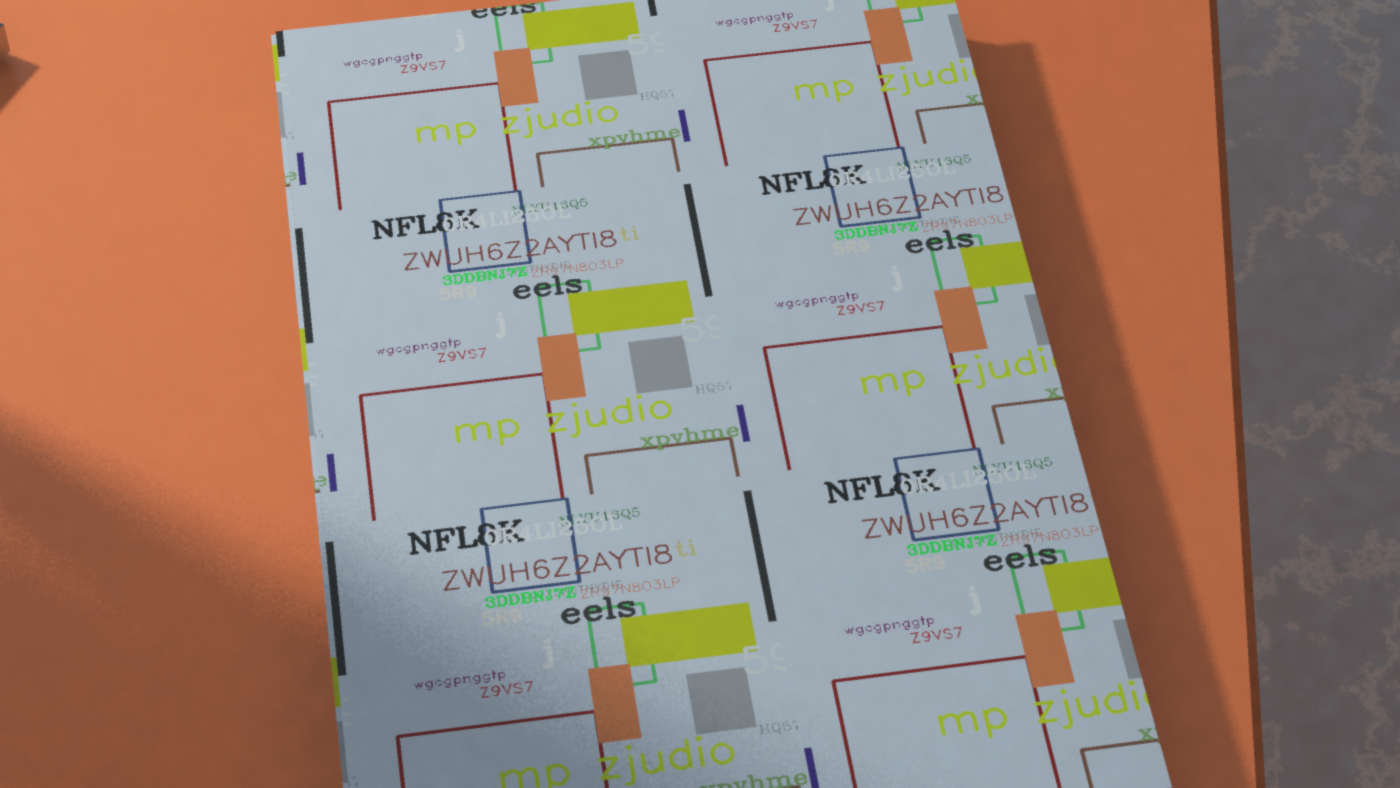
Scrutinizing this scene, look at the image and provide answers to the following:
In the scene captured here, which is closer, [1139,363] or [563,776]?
[563,776]

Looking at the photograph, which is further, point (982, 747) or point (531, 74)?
point (531, 74)

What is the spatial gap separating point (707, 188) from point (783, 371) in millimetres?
48

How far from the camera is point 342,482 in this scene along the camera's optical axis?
618 millimetres

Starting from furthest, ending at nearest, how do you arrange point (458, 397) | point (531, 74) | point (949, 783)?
point (531, 74) → point (458, 397) → point (949, 783)

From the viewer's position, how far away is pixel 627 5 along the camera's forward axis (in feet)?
2.280

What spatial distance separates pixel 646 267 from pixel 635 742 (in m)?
0.108

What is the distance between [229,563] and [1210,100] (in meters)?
0.227

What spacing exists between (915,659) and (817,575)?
25 millimetres

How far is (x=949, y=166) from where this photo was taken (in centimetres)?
66.6

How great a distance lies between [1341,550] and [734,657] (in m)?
0.843

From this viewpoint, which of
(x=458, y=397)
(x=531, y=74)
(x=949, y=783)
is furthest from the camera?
(x=531, y=74)

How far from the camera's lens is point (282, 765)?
60.4 centimetres

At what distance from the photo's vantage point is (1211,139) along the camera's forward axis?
27.45 inches

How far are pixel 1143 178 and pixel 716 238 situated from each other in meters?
0.095

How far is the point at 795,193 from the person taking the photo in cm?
66.2

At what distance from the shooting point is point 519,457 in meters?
0.622

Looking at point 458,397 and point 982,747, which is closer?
point 982,747

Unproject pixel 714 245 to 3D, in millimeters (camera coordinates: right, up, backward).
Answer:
(3, 29, -654)

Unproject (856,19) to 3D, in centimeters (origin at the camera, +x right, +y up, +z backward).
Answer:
(3.2, 7.7, -69.2)

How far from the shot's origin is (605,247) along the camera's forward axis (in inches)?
25.74

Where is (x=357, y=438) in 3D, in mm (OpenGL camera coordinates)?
(-63, -8, -625)

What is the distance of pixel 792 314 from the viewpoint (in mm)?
643
